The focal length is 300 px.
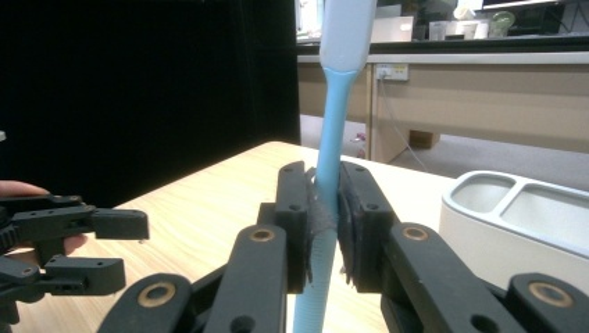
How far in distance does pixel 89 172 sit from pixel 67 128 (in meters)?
0.18

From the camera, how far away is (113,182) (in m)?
1.18

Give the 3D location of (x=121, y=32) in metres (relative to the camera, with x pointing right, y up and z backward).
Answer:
(-0.627, 0.487, -1.089)

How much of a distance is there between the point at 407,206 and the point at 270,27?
1.17 metres

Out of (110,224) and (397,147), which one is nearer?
(110,224)

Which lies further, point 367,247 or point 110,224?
point 110,224

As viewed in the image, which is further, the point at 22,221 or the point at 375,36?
the point at 375,36

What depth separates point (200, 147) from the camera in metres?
1.43

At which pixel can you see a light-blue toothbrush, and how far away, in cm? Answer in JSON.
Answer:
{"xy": [336, 118], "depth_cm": 9.0}

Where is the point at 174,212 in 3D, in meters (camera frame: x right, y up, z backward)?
(-0.171, -0.067, -0.430)

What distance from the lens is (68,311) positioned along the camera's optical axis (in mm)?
286

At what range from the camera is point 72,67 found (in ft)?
3.29

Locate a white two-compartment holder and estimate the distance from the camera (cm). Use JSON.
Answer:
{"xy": [521, 208], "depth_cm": 22.7}

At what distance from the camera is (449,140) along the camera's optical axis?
2.30 m

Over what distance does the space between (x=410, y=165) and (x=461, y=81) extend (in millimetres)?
682

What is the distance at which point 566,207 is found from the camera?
0.21m

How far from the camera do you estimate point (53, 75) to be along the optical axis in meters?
0.97

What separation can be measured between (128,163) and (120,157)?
4.0 centimetres

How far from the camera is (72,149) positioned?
104.8cm
